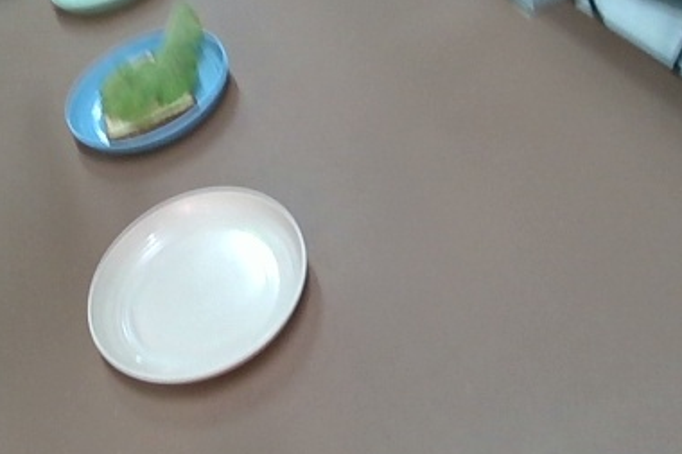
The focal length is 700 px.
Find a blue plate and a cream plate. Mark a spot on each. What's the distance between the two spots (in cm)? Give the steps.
Blue plate: at (85, 113), depth ≈ 80.4 cm
Cream plate: at (198, 284), depth ≈ 61.1 cm
Gap across the image ≈ 23.9 cm
Depth gap = 80.4 - 61.1 = 19.3 cm
Total distance = √(gap across the image² + depth gap²) = √(23.9² + 19.3²) = 30.7 cm
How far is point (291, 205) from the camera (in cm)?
64.5
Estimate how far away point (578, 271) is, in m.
0.517
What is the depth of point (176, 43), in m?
0.795
